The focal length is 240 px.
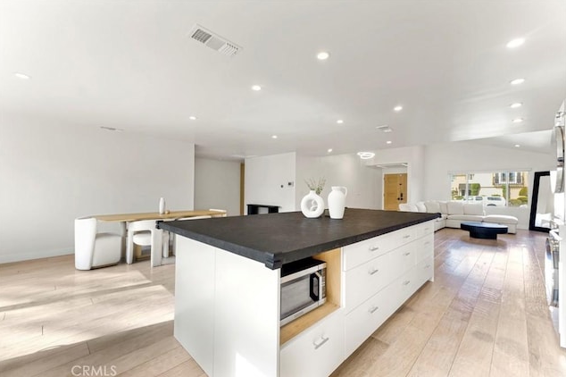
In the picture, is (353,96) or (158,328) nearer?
(158,328)

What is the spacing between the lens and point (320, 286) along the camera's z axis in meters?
1.47

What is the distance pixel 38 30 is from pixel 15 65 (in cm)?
89

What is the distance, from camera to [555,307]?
2.14 metres

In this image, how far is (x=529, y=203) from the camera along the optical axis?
25.4 ft

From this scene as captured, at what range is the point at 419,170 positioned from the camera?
371 inches

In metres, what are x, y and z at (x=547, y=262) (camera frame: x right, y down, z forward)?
(2.57, 0.71, 2.37)

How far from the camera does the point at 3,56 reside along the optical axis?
211 centimetres

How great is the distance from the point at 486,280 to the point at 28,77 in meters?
5.83

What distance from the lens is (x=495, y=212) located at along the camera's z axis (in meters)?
8.46

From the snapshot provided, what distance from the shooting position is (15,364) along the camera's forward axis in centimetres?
158

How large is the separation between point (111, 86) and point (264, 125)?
2.29m

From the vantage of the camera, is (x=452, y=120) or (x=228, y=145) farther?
(x=228, y=145)

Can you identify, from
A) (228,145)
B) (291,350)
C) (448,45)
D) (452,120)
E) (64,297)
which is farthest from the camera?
(228,145)

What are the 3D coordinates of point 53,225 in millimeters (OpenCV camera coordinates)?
(-4052, 651, 4259)

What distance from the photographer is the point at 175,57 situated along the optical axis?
83.6 inches

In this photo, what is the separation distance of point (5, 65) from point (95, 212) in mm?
3078

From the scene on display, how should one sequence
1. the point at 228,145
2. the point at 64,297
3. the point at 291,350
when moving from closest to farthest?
1. the point at 291,350
2. the point at 64,297
3. the point at 228,145

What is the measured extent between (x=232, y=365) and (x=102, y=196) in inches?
190

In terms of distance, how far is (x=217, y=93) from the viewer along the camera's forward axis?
2904mm

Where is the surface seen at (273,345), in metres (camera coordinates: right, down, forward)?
(-0.04, 0.70, 1.09)

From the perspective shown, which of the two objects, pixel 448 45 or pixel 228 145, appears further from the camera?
pixel 228 145

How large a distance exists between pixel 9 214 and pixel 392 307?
5.69 meters
